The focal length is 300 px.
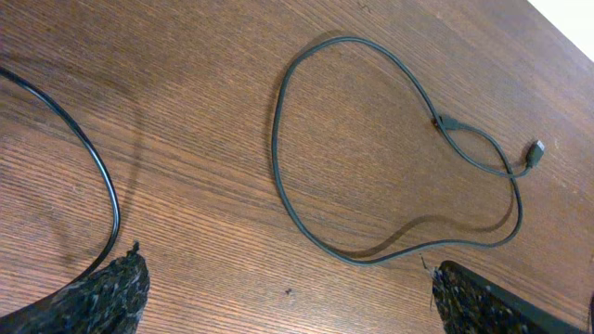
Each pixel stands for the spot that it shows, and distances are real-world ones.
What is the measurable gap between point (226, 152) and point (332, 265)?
0.375ft

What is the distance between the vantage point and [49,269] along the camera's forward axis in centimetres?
15.7

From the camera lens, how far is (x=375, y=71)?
281mm

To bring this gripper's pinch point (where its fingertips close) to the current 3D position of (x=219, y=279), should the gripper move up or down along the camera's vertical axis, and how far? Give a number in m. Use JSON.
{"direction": "down", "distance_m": 0.038}

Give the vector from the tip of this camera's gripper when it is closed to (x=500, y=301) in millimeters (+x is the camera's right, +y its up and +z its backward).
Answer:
(48, 3, 27)

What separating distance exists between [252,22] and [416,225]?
220 millimetres

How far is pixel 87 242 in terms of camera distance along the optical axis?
0.543 ft

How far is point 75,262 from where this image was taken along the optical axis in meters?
0.16

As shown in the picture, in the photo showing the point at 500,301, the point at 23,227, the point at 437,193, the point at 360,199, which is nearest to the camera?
the point at 500,301

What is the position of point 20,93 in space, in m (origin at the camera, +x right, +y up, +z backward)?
(-0.153, 0.041, -0.165)

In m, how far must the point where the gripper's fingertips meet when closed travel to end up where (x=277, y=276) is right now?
0.12

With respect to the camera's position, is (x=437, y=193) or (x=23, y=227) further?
(x=437, y=193)

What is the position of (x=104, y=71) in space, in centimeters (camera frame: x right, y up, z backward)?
(-11.9, 5.9, -18.4)

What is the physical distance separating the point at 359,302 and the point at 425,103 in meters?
0.20

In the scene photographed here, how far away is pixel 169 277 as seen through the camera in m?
0.18

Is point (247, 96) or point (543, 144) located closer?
point (247, 96)

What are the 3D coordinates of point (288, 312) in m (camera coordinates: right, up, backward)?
(-0.006, -0.099, -0.206)

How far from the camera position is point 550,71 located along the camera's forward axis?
1.402 ft

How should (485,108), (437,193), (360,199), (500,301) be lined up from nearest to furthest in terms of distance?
1. (500,301)
2. (360,199)
3. (437,193)
4. (485,108)

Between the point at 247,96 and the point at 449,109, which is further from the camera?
the point at 449,109

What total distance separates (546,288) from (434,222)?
0.18 metres

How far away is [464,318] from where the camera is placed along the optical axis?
3.23 inches

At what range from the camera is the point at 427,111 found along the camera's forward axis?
30.2 cm

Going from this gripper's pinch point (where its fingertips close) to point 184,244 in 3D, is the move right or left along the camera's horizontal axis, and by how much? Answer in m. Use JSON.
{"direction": "left", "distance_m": 0.069}

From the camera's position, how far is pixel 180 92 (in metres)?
0.20

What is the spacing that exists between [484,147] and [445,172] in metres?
0.07

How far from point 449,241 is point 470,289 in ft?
0.74
